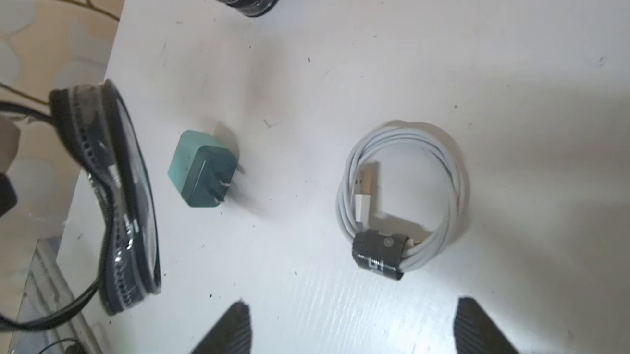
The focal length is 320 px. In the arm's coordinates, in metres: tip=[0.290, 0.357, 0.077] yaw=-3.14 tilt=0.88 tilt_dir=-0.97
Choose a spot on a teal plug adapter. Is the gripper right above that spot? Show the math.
Teal plug adapter: pixel (202, 167)
Spot straight below the gripper: (429, 283)
Gap right in the image ≈ -0.153 m
Gap up in the image ≈ 0.058 m
Image right, in the arm's axes = (cos(yaw), sin(yaw)) = (cos(-3.14), sin(-3.14)) = (-1.000, -0.002)
Image up, in the arm's axes = (-sin(yaw), cos(yaw)) = (0.002, -1.000)
Move = gap right * image right + gap up * image up = -0.153 * (-1.000, -0.002) + 0.058 * (0.002, -1.000) = (0.153, -0.058) m
New position = tip + move = (0.290, 0.357) + (0.153, -0.058) = (0.443, 0.299) m
Length of the move = sqrt(0.153^2 + (-0.058)^2) = 0.164 m
Lined up (within 0.02 m)? 0.164 >= 0.02, so no
